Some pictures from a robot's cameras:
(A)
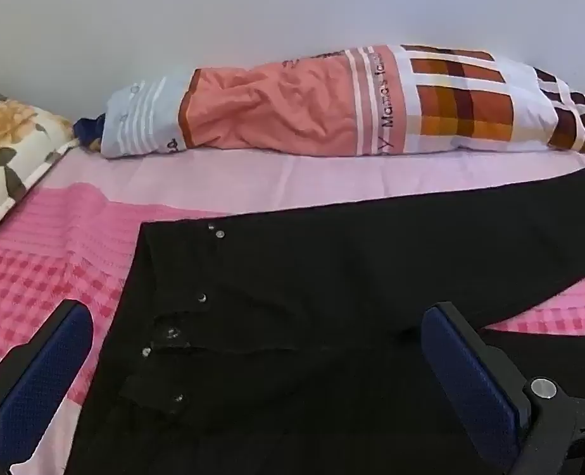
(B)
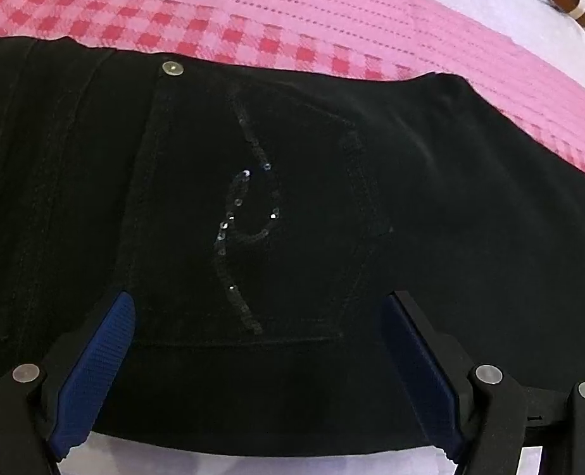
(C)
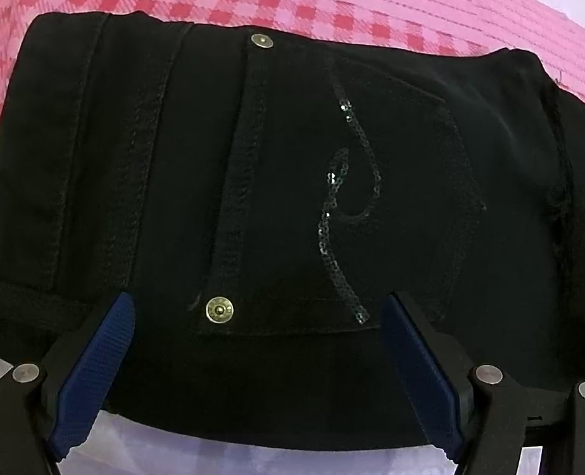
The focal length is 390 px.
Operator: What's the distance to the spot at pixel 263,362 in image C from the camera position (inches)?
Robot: 5.4 in
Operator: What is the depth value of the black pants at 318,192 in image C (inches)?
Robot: 6.0 in
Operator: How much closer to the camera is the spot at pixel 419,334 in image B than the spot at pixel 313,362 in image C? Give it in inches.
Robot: 1.8 in
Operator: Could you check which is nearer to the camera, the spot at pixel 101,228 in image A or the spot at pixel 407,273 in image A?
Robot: The spot at pixel 407,273 in image A
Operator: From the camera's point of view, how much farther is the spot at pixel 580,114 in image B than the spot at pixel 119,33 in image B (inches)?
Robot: 6.0 in
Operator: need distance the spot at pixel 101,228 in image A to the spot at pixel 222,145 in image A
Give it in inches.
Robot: 9.8 in
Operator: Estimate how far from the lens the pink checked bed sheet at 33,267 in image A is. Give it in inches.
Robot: 16.8 in
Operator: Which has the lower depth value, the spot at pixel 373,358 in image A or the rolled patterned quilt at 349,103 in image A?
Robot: The spot at pixel 373,358 in image A
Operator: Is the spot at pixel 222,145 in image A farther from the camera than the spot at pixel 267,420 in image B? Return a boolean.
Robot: True
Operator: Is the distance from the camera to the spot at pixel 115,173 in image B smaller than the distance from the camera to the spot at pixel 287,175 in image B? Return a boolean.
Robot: True
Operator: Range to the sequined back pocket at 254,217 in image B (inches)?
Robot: 6.6 in
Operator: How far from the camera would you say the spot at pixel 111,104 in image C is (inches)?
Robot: 5.1 in
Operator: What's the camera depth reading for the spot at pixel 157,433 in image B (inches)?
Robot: 5.4 in
